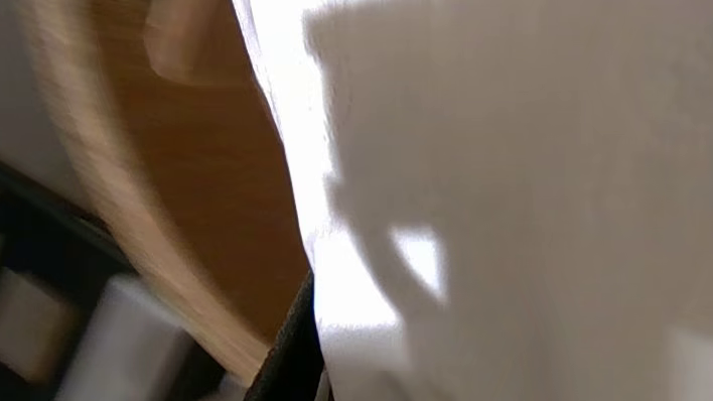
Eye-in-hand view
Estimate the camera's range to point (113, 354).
386 mm
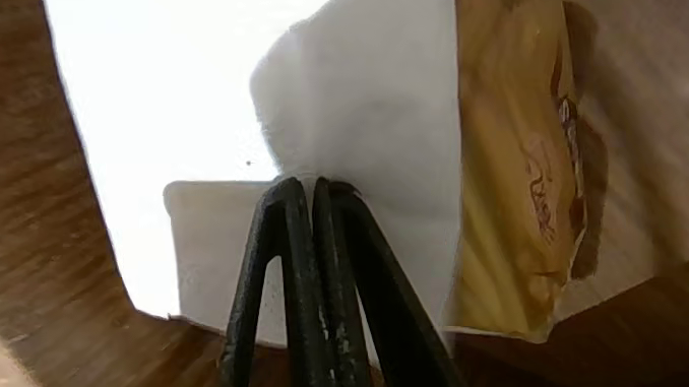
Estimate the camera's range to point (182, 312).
154 mm
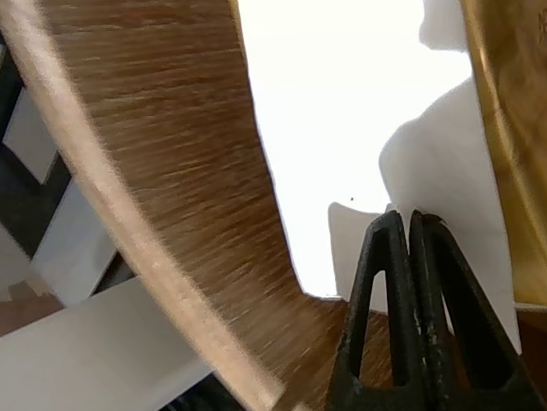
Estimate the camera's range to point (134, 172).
178 mm
